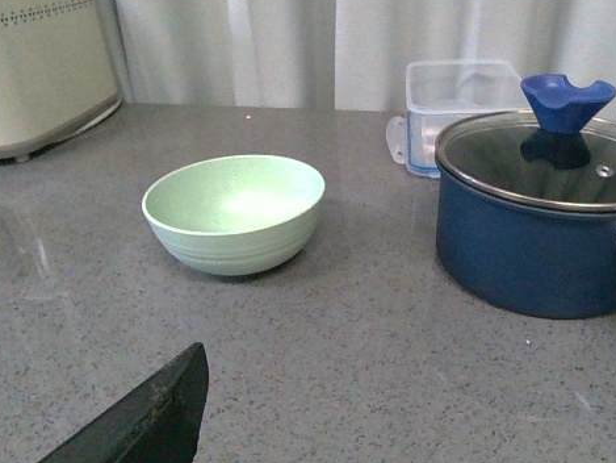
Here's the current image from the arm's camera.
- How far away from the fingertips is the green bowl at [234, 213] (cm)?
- 36.6cm
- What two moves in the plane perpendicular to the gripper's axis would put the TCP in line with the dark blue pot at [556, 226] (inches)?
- right 3.9in, down 3.0in
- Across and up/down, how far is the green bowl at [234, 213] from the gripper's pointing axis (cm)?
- left 12.3cm, down 13.2cm
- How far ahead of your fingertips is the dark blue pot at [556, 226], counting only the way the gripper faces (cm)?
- 19.3cm
